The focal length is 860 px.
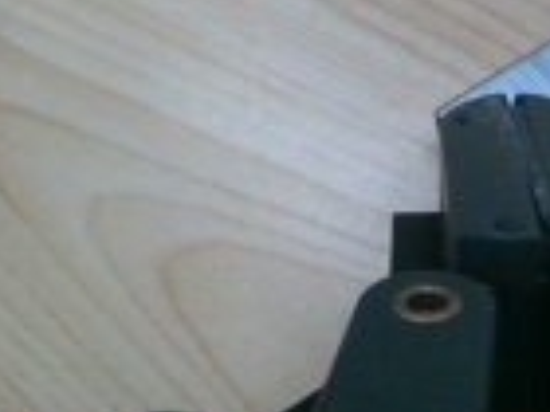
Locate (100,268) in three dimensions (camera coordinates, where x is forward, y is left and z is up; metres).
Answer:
(0.126, 0.023, -0.008)

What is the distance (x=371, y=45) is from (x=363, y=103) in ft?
0.035

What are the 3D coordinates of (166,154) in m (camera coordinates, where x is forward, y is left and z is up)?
(0.131, 0.015, 0.008)

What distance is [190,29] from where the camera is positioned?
5.55 inches

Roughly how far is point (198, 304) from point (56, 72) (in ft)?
0.159

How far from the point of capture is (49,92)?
0.142 meters

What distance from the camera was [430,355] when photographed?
65 mm

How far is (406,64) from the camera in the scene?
0.420 feet

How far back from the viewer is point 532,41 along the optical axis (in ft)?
0.406

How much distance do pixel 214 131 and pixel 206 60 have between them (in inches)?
0.53

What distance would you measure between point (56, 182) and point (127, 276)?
2.0 centimetres

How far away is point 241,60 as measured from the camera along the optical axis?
136mm

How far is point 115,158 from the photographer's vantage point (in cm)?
13.4

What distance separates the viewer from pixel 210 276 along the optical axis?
12.1 cm

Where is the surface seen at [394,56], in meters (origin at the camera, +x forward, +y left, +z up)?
(0.129, -0.018, 0.023)

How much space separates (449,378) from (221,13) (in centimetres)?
9.3

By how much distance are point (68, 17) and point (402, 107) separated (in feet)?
0.196

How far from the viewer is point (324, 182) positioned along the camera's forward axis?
0.123m
